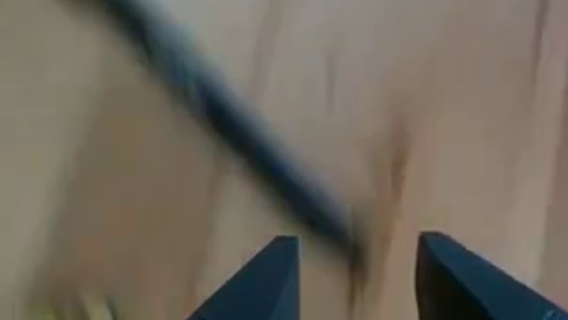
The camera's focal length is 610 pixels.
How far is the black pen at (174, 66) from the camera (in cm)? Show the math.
True size ≈ 1.3 cm
Edges: (160, 80), (195, 48)
Size in the image = √((195 - 160)² + (80 - 48)²) = 47 px
Depth = focal length · true size / size in the image = 610 · 1.3 / 47 = 16.9 cm
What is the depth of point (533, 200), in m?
0.173
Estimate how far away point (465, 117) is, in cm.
17.4
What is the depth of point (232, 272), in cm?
15.4
